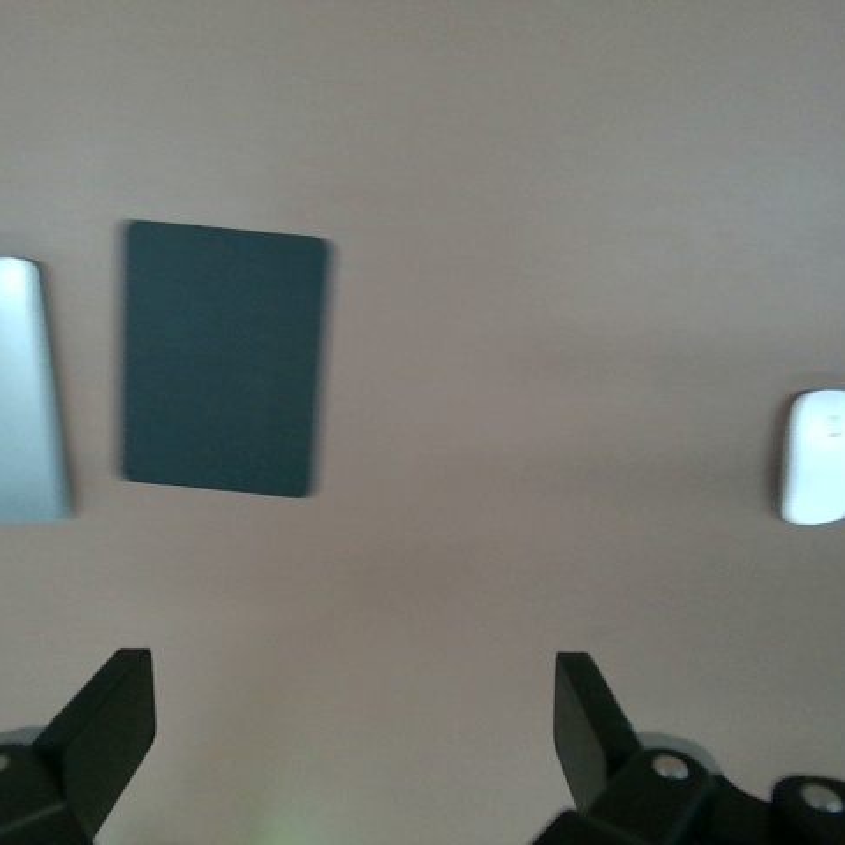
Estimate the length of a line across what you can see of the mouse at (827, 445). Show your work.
Physical size ≈ 11.1 cm
Endpoints: (822, 523), (831, 390)
Apparent size = √((831 − 822)² + (523 − 390)²) = 133 px
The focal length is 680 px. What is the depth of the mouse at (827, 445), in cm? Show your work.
Distance = focal length × physical size / apparent size = 680 × 11.1 / 133 = 56.8 cm
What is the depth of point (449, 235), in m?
0.521
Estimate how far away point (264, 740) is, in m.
0.618
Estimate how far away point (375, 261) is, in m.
0.525
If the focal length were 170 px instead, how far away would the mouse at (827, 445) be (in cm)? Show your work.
Distance = focal length × physical size / apparent size = 170 × 11.1 / 133 = 14.2 cm
